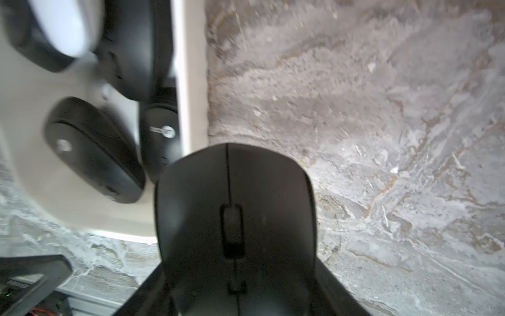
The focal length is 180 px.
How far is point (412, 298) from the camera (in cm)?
19.1
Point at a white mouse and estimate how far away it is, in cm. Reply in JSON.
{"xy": [71, 20], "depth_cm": 9.3}
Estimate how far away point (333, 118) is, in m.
0.155
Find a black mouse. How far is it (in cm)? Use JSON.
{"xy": [85, 139], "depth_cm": 13.7}
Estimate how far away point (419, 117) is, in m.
0.144
